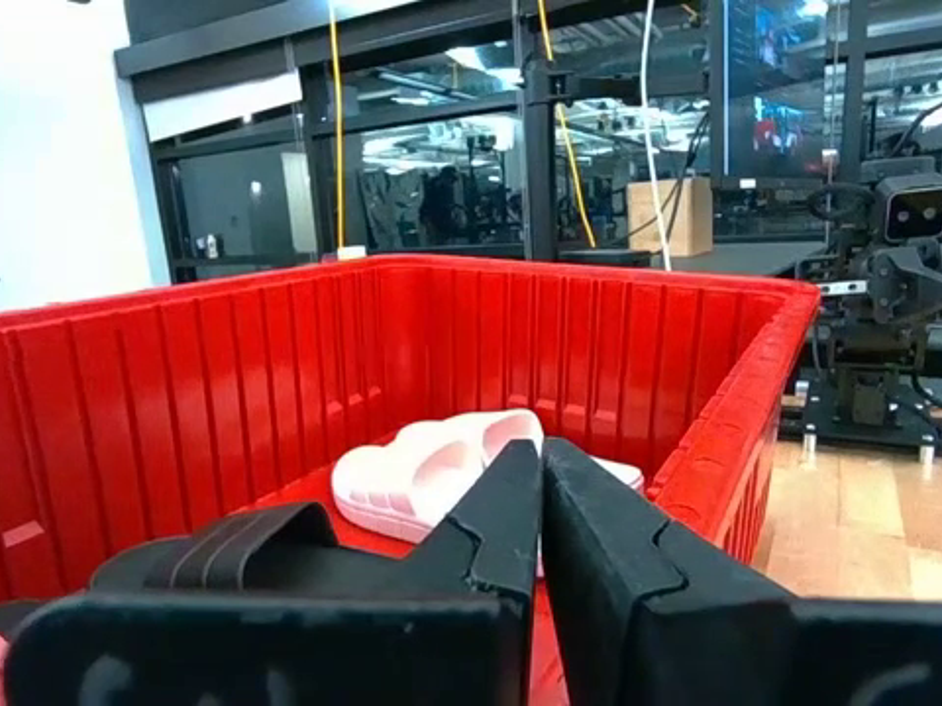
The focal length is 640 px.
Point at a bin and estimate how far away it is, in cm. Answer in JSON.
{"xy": [71, 428], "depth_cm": 43.2}
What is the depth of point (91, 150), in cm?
489.8
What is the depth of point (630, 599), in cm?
6.0
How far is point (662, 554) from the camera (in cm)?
6.7
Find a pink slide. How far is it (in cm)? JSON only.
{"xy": [403, 481], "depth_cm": 51.0}
